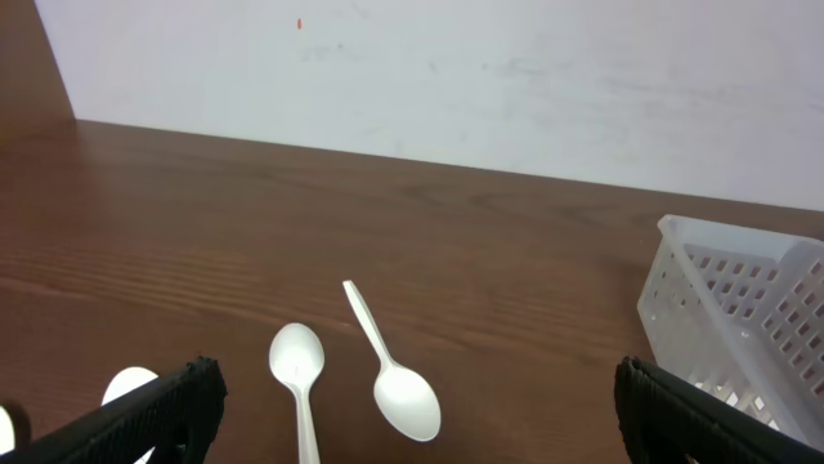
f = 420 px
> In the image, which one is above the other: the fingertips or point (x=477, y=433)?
The fingertips
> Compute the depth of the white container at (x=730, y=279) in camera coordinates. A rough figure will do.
About 35cm
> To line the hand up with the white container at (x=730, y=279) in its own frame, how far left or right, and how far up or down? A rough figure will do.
Right: 27cm / down: 12cm
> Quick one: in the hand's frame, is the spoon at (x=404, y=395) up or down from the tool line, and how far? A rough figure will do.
Down: 14cm
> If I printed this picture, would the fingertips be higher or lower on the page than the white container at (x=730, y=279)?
Lower
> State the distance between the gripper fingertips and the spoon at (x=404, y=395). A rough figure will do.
About 19cm
